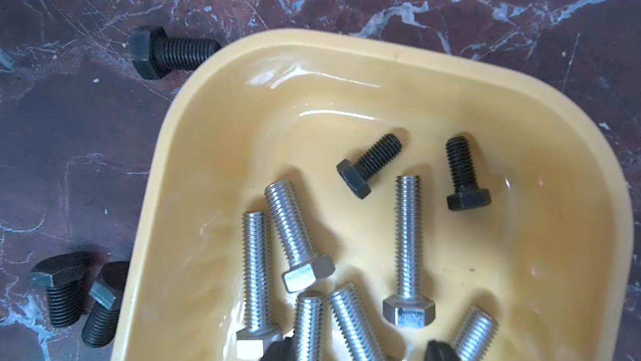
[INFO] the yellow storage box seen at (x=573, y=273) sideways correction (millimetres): 77 to the right
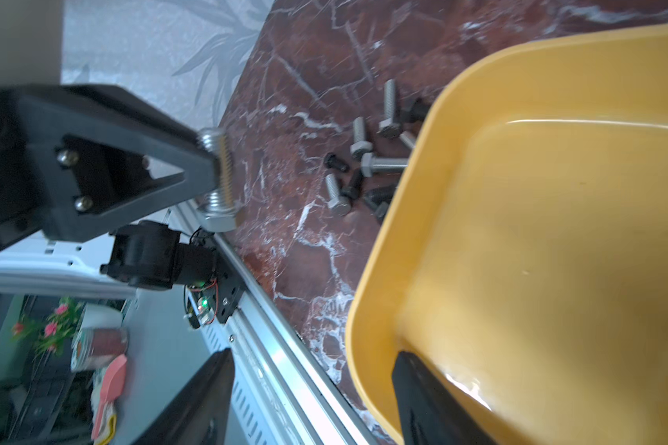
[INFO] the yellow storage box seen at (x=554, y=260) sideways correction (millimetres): 163 to the right
